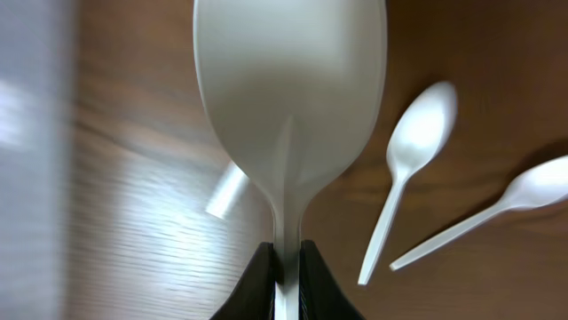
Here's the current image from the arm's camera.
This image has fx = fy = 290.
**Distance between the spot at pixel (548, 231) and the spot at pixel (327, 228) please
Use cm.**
approx. 19.5 cm

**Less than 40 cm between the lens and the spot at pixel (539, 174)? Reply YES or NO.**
YES

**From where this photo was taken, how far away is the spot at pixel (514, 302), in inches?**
approx. 10.6 in

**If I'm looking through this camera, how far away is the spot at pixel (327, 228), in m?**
approx. 0.232 m

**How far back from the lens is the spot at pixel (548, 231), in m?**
approx. 0.248 m

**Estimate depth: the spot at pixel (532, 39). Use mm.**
approx. 199 mm

